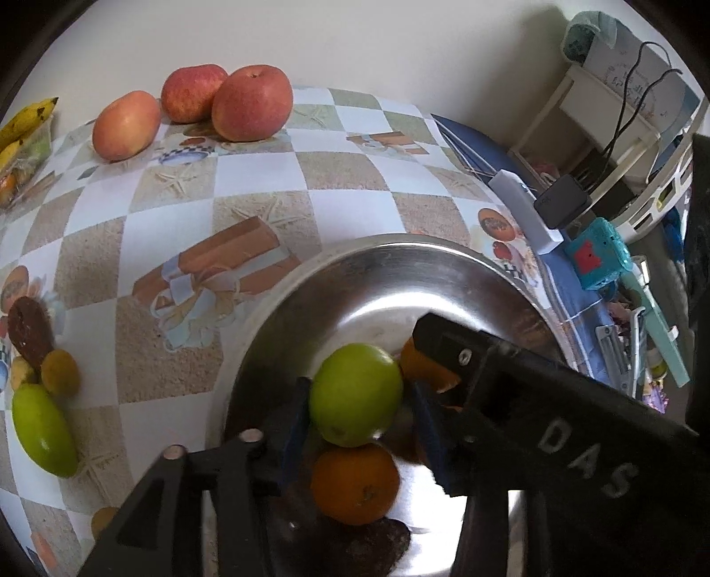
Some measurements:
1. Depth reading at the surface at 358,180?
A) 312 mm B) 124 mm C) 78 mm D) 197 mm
D) 197 mm
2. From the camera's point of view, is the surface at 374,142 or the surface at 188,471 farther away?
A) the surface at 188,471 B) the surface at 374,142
B) the surface at 374,142
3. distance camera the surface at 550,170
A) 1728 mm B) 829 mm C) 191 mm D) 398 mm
D) 398 mm
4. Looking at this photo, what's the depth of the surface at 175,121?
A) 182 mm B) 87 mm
A) 182 mm
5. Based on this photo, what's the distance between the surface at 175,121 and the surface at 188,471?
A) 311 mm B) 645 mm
A) 311 mm
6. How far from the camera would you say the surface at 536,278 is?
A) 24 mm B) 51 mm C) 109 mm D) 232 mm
D) 232 mm
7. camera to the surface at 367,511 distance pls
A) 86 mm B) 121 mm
A) 86 mm
